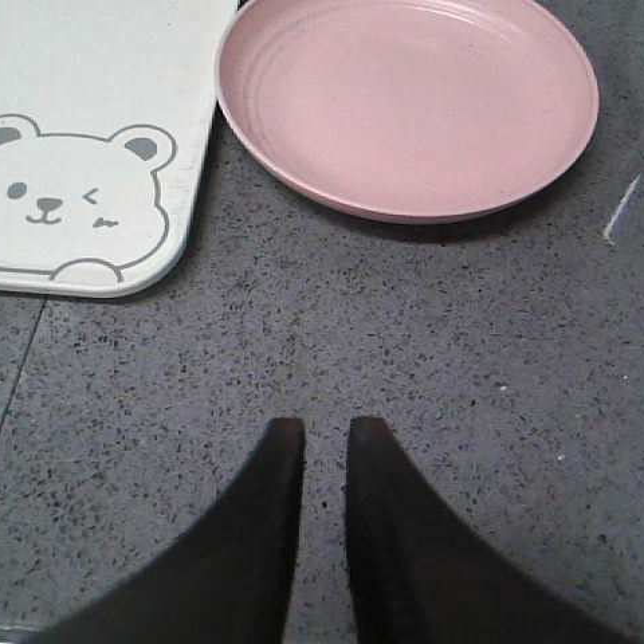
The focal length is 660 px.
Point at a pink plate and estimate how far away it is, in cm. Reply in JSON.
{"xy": [396, 110], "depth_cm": 36.5}
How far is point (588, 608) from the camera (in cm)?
23.8
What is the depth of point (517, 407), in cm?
27.8
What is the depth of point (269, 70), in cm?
37.1
